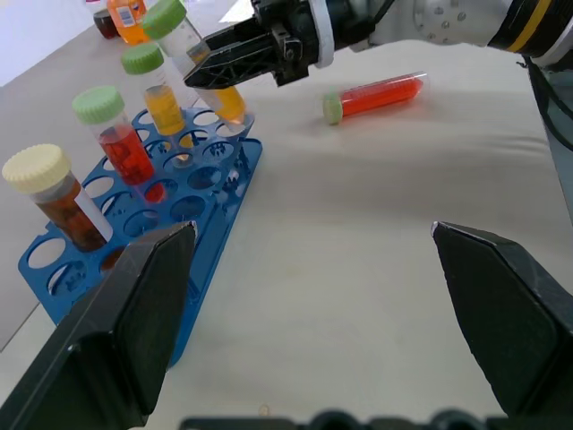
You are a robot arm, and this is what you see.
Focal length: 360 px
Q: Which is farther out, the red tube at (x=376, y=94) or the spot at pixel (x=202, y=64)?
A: The red tube at (x=376, y=94)
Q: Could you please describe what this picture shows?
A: A robot gripper is at a blue rack holding capped tubes of coloured contents on a pale table, with another tube lying on the table and dark gripper jaws in the foreground.
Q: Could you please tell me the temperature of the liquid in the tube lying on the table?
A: Sorry, I can't tell that from the photo.
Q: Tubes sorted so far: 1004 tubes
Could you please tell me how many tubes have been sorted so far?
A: 1004 tubes
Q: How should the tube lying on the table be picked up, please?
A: Grip it gently around the middle of its body and lift it slowly so it doesn't roll away.
